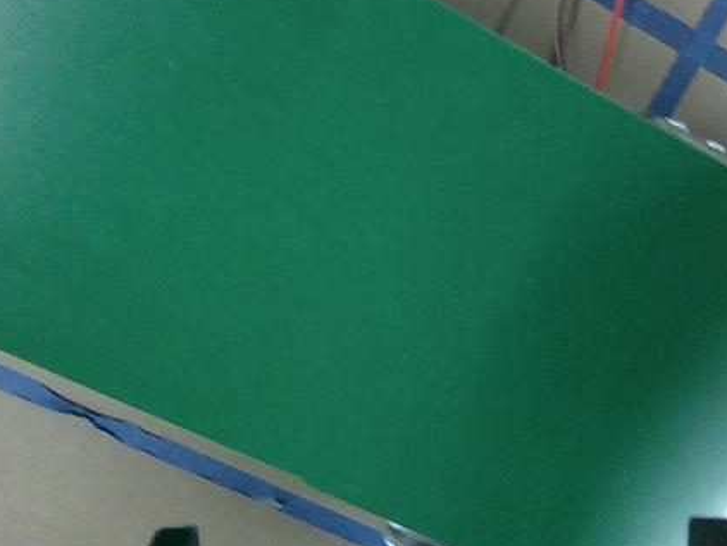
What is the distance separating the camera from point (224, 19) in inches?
8.61

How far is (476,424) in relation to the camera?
25.6 centimetres

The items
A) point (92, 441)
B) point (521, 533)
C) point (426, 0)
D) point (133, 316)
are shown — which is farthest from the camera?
point (92, 441)

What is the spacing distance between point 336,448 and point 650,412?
101 mm

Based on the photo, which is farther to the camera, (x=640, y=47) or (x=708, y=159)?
(x=640, y=47)

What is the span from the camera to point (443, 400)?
0.831 ft

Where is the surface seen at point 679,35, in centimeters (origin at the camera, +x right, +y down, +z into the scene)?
(11.8, -8.8, 29.3)

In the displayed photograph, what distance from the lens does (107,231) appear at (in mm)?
233

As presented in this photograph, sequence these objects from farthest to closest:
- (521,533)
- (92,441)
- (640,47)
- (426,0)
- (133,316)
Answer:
(92,441)
(640,47)
(521,533)
(133,316)
(426,0)

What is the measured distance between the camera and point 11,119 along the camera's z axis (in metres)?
0.22

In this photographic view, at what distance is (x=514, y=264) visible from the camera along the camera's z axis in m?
0.24

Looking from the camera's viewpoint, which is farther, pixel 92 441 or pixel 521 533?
pixel 92 441

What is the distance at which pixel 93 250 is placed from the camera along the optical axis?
23.4 centimetres

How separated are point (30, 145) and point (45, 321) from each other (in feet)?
0.17

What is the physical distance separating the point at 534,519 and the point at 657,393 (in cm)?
5.8

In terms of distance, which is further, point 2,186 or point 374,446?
point 374,446

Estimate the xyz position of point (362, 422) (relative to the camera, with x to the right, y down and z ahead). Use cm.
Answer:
(0.0, 4.7, 25.4)

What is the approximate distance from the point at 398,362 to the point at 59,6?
0.14 m

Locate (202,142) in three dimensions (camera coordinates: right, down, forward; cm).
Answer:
(-4.6, -3.7, 22.8)

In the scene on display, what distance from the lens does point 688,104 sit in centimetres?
30.0

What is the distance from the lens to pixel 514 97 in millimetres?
228

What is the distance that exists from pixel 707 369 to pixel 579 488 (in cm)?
5.6

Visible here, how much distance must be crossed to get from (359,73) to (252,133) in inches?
1.37
